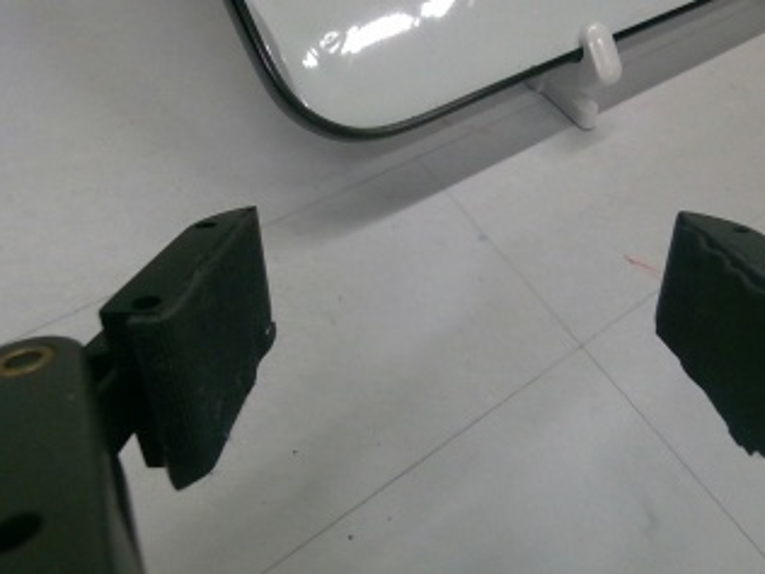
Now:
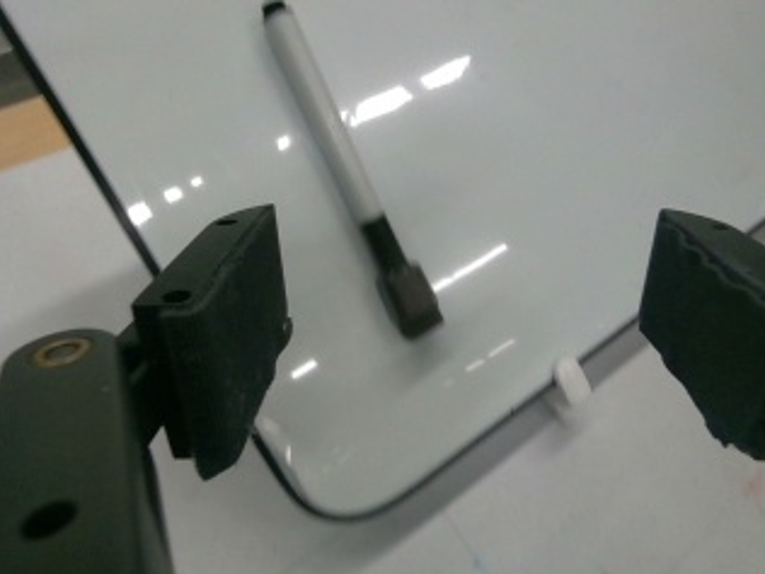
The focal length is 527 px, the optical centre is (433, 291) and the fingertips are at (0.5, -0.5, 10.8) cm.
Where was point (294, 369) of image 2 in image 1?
out of view
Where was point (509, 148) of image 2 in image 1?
out of view
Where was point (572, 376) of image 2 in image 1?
[603, 46]
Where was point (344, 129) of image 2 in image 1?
out of view
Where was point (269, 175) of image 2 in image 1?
out of view
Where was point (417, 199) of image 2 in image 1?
out of view
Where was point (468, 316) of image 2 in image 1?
out of view
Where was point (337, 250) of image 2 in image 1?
out of view
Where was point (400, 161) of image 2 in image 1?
out of view
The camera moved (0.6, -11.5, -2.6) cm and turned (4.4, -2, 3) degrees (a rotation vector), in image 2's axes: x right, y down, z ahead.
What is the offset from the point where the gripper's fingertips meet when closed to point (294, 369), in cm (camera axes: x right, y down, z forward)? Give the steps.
Same point in image 1: out of view, so can't triangulate
Estimated depth ~ 17.7 cm
Right of the camera = (x - centre x) * depth / focal length = (294 - 433) * 17.7 / 527 = -4.7 cm
Down from the camera = (y - centre y) * depth / focal length = (369 - 291) * 17.7 / 527 = 2.6 cm
Offset = (right, down, depth) - fingertips = (-4.7, 2.6, 17.7) - (0.5, -0.5, 10.8) = (-5.2, 3.1, 6.9) cm
Would the fingertips close on that exact spot? no
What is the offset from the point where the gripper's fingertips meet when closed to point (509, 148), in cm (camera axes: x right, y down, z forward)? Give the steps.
Same point in image 1: out of view, so can't triangulate
Estimated depth ~ 21.2 cm
Right of the camera = (x - centre x) * depth / focal length = (509 - 433) * 21.2 / 527 = 3.1 cm
Down from the camera = (y - centre y) * depth / focal length = (148 - 291) * 21.2 / 527 = -5.8 cm
Offset = (right, down, depth) - fingertips = (3.1, -5.8, 21.2) - (0.5, -0.5, 10.8) = (2.6, -5.3, 10.4) cm
Would the fingertips close on that exact spot? no
